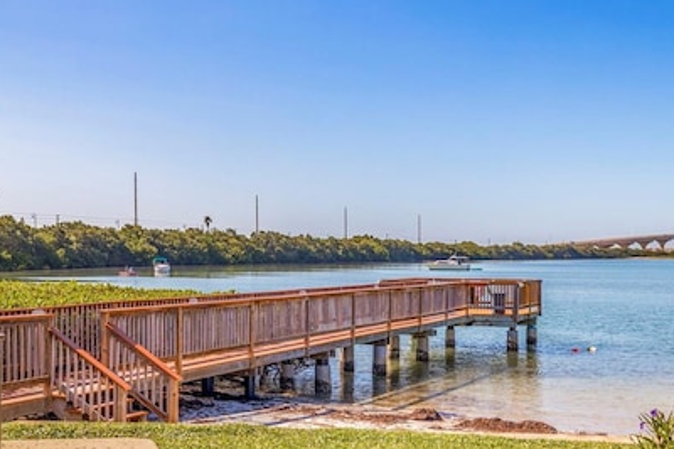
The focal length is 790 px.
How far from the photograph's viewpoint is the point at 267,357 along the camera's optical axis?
16.0 meters

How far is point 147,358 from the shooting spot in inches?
435

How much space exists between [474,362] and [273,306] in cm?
1086

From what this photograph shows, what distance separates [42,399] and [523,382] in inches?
555

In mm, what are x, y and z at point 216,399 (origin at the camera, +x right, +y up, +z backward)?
(-2363, -3426, -15385)

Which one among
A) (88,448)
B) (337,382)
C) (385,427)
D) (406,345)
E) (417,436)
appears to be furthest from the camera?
(406,345)

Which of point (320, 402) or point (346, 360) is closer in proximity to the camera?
point (320, 402)

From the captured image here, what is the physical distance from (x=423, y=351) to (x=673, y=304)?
3761cm

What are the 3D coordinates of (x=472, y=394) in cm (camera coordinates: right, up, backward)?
(326, -409, -1896)

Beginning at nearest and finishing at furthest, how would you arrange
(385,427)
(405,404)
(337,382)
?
(385,427)
(405,404)
(337,382)

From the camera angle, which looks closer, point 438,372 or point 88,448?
point 88,448

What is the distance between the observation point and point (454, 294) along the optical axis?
26306 millimetres

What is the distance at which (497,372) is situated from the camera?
23060 millimetres

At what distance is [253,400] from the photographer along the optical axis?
50.4 ft

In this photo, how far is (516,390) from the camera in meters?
19.5

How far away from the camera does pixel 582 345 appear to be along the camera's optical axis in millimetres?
30151

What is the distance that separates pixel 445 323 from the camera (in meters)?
25.1

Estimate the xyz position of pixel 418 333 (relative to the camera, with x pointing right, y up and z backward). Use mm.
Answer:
(2456, -3281, -23743)

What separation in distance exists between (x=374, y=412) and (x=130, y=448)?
24.8 ft

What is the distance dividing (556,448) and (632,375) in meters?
16.2

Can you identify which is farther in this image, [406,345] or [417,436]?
[406,345]

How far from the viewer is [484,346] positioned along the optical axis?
30.1 metres

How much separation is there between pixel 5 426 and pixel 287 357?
949cm
